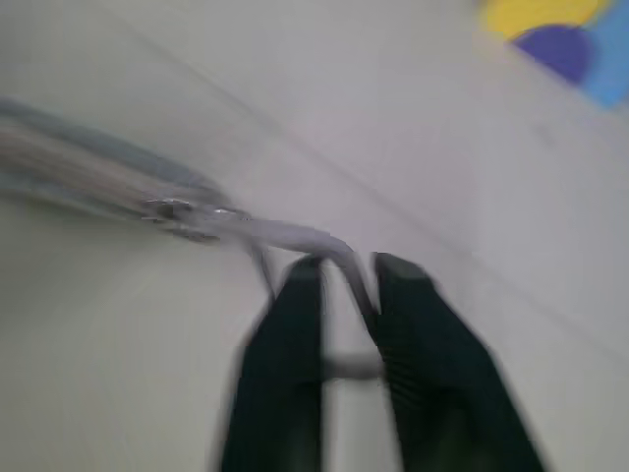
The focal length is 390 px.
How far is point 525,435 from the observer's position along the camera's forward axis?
0.192 feet

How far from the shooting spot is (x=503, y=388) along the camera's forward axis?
0.062 metres

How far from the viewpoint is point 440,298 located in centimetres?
7.5

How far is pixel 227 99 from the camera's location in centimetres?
27.5

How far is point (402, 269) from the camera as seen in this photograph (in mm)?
83

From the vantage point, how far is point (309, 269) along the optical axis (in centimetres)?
8.5

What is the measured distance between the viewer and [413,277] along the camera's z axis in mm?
80

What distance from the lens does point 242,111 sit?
10.77 inches

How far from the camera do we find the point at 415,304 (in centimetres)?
7.3
